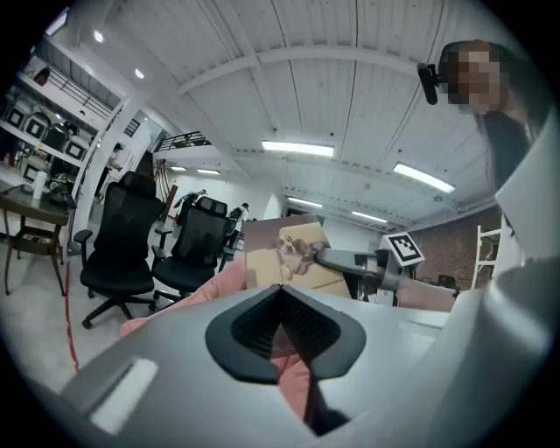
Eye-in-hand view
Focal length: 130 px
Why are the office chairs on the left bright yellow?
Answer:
They're black, not yellow
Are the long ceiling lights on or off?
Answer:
Switched on
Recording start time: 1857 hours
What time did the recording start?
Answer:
The recording started at 1857 hours.
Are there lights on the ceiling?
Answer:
Yes, there are lights on the ceiling.
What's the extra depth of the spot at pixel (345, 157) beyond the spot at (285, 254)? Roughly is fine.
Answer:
2.2 meters
